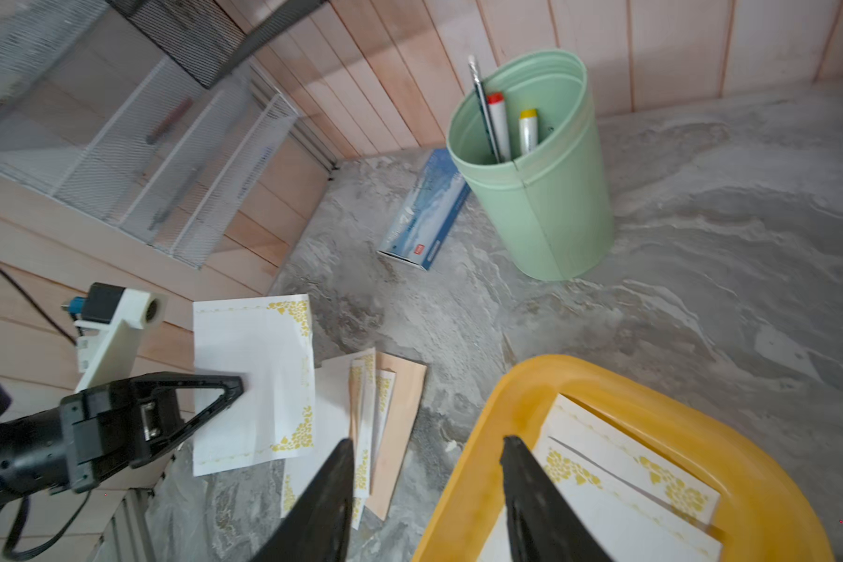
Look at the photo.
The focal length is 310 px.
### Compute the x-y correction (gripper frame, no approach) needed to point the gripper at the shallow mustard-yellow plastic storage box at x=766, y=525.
0.179 metres right / 0.099 metres down

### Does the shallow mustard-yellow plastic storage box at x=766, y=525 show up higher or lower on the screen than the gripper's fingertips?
lower

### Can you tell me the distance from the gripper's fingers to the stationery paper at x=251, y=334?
around 0.252 metres

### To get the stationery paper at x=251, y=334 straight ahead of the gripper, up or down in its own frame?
down

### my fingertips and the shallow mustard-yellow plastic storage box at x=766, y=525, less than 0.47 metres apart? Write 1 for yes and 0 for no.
1

